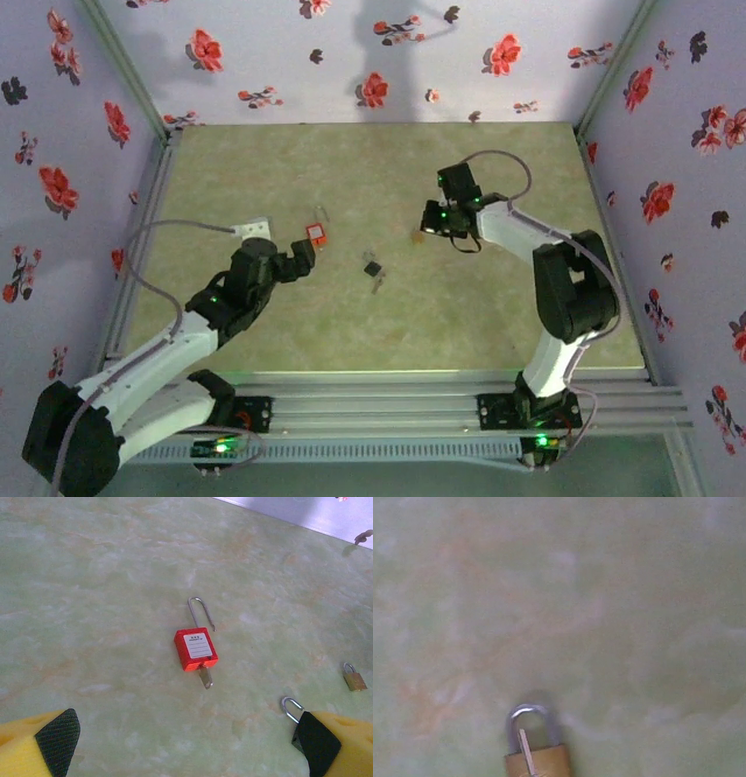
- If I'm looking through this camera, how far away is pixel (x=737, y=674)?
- 13.8 cm
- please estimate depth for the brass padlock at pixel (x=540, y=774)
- 14.6 cm
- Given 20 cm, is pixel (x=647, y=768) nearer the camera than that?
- yes
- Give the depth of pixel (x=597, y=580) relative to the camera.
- 15.6 cm
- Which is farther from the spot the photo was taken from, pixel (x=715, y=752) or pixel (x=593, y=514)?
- pixel (x=593, y=514)
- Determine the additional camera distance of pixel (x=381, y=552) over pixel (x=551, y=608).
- 2.9 cm
